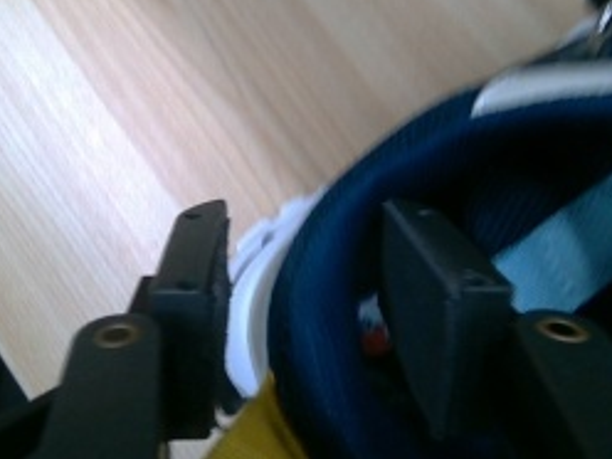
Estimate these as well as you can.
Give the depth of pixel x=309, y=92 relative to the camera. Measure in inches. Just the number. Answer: 7.1
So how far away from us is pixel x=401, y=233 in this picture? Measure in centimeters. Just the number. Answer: 8.9
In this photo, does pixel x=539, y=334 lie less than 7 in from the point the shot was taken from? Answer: yes
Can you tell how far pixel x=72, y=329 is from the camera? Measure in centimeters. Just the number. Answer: 18.2
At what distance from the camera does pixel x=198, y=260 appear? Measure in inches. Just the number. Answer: 3.2
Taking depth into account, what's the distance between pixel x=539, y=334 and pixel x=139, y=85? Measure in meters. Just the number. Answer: 0.158
